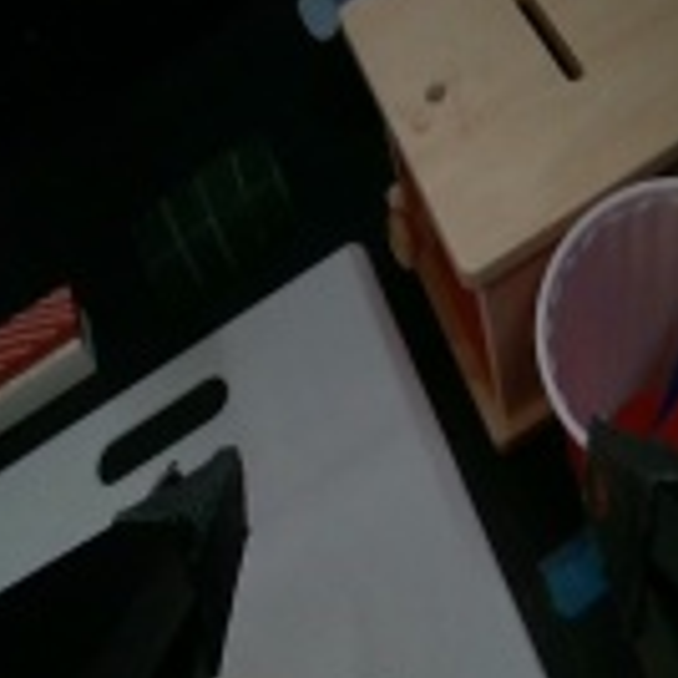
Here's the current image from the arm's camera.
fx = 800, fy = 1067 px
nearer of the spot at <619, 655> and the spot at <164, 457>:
the spot at <619, 655>
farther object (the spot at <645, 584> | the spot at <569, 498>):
the spot at <569, 498>
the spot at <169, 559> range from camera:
0.100 m
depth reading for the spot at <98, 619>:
0.086 m
